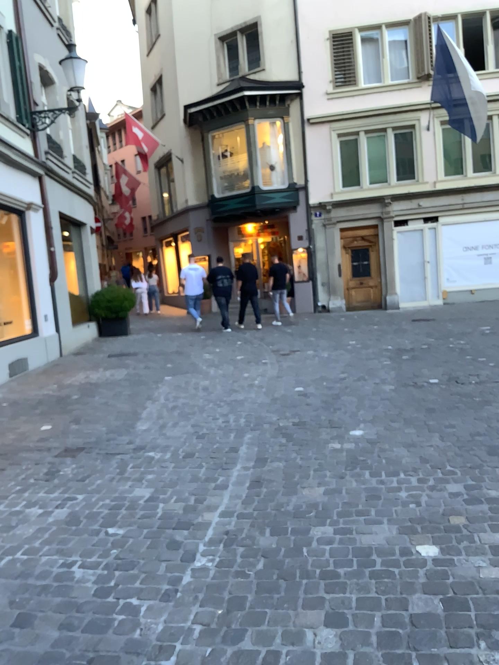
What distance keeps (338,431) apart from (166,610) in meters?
2.28

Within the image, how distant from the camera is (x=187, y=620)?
6.86 ft

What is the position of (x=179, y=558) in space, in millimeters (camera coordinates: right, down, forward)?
(-314, 1062, 2545)

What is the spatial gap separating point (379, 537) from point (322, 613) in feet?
1.96

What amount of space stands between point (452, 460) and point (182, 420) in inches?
93.8

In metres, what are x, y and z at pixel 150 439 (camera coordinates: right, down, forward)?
(-0.77, 0.90, 4.41)

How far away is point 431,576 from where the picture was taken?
219 centimetres

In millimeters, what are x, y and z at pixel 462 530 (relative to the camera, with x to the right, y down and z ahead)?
(965, 923, 2520)

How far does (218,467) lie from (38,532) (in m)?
1.19

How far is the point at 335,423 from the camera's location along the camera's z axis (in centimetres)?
441

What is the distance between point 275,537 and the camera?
8.67 ft

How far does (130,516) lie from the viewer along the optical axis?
9.90ft

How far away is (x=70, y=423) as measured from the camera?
16.4 ft

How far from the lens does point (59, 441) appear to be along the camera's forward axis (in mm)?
4453

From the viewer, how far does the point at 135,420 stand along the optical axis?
497cm

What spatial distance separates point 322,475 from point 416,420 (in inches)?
46.5

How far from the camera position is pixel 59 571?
2.52m
